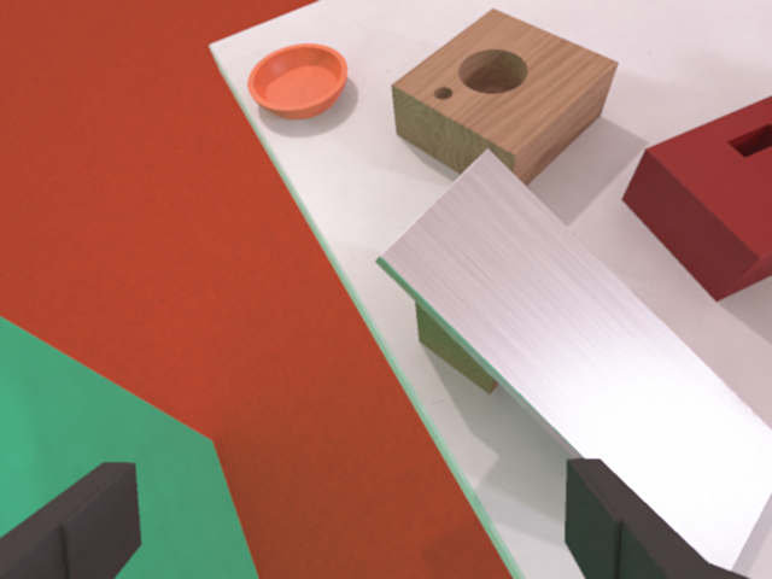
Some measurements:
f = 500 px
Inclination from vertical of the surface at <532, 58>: 89 deg
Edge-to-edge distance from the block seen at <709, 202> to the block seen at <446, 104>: 5.3 cm
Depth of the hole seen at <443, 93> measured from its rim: 0.8 cm
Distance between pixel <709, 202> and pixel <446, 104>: 16.3 cm
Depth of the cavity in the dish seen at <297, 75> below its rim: 1.3 cm
